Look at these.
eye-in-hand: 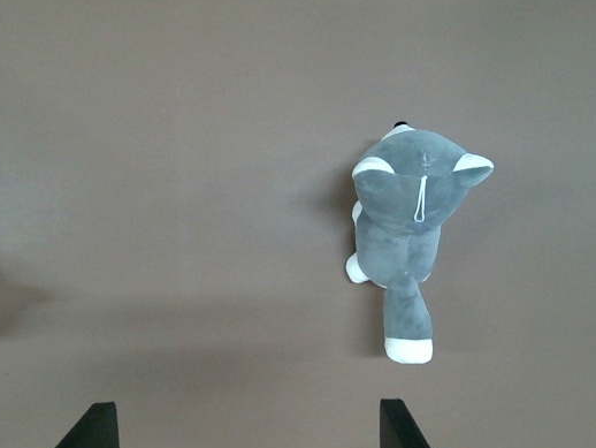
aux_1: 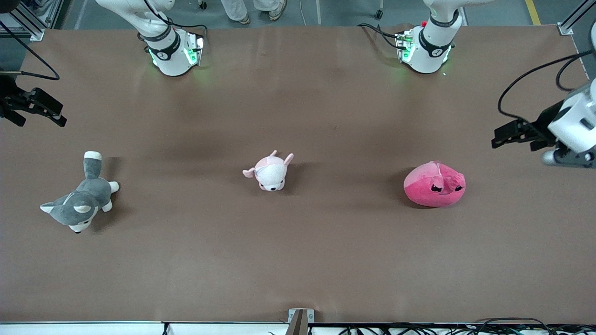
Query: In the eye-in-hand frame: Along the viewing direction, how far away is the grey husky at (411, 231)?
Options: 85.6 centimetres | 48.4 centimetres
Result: 48.4 centimetres
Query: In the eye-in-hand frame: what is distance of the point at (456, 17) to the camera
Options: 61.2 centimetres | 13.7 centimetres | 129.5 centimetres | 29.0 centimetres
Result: 61.2 centimetres
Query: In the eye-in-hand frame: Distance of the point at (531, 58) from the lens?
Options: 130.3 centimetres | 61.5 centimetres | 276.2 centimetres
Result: 61.5 centimetres
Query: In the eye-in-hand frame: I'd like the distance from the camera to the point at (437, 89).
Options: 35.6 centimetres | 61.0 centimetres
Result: 61.0 centimetres
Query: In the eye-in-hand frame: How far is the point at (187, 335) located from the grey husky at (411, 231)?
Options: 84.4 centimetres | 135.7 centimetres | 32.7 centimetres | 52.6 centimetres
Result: 32.7 centimetres
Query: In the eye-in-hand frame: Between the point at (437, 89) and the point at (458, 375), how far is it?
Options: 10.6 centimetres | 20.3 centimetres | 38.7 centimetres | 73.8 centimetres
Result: 38.7 centimetres
